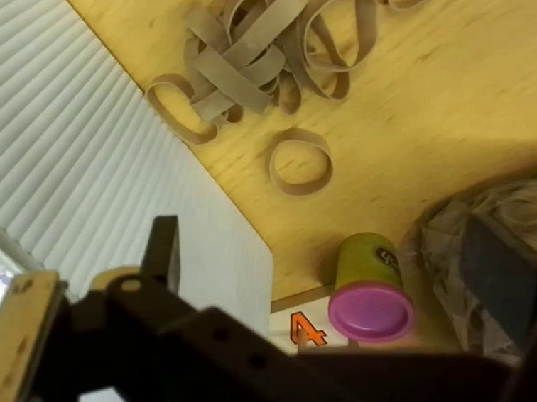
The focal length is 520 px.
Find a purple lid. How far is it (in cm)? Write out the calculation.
Location: (371, 311)
Edge pixels: (328, 312), (413, 312)
Span in the image = 413 - 328 = 85 px
Physical span ~ 5.1 cm
Distance = focal length * physical span / span in the image = 520 * 5.1 / 85 = 31.2 cm
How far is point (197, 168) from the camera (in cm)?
33.8
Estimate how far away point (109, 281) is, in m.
0.116
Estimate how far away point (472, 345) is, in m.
0.256
